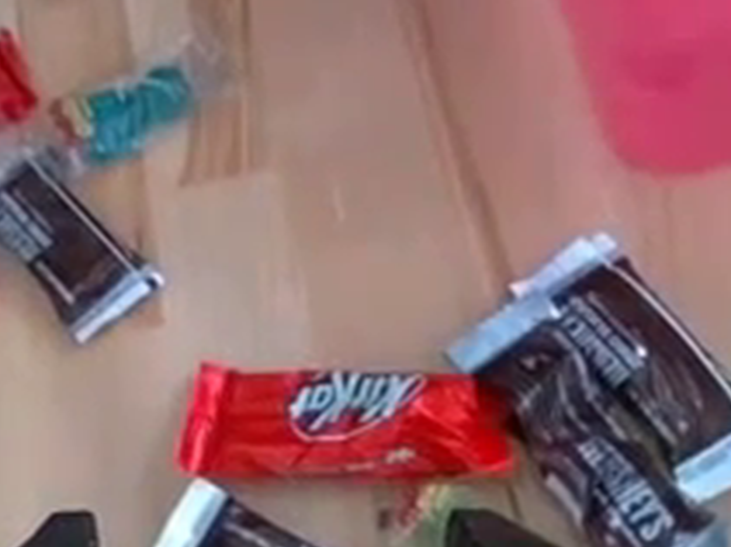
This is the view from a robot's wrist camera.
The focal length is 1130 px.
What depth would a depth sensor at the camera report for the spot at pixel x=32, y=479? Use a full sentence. The range from the camera to the spot at pixel x=32, y=479 is 12.6 inches.
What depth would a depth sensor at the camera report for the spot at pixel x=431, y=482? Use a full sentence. Along the camera's viewing axis, the spot at pixel x=431, y=482 is 11.8 inches out.
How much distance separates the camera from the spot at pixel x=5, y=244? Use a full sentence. Measured from the camera, the spot at pixel x=5, y=244 is 13.9 inches away.
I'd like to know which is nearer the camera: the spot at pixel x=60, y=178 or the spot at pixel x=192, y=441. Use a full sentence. Between the spot at pixel x=60, y=178 and the spot at pixel x=192, y=441, the one more in the foreground is the spot at pixel x=192, y=441.
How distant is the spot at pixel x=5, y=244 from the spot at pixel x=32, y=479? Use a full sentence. The spot at pixel x=32, y=479 and the spot at pixel x=5, y=244 sit about 3.1 inches from each other.
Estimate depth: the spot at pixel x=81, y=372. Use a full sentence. From the look of it, the spot at pixel x=81, y=372 is 13.2 inches from the camera.
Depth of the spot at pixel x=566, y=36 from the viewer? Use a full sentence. Seen from the camera, the spot at pixel x=566, y=36 lies at a depth of 14.9 inches.
